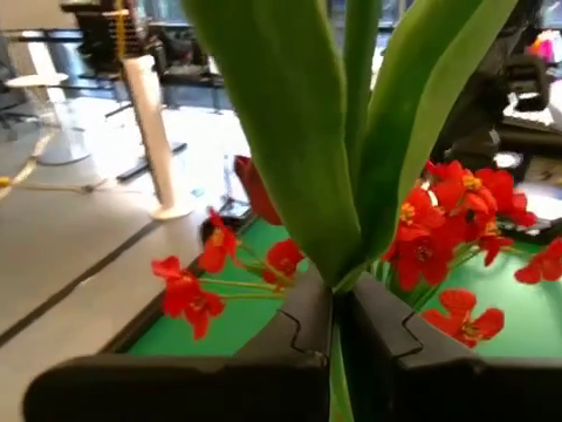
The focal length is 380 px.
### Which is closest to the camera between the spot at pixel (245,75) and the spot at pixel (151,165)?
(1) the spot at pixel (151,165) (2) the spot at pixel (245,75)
(2)

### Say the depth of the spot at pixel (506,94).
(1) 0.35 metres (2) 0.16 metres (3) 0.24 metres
(1)

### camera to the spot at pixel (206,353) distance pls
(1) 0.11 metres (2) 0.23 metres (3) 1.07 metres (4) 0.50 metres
(4)

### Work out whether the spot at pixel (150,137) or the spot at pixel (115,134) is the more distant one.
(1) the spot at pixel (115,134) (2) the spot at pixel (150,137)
(1)

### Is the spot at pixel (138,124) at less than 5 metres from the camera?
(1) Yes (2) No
(1)

